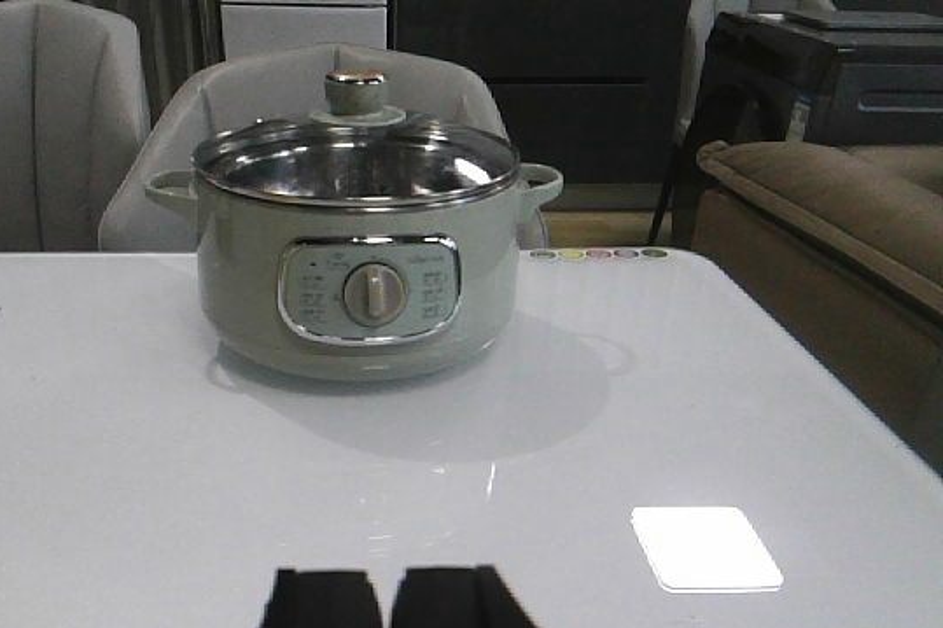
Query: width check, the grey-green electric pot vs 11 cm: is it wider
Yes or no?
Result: yes
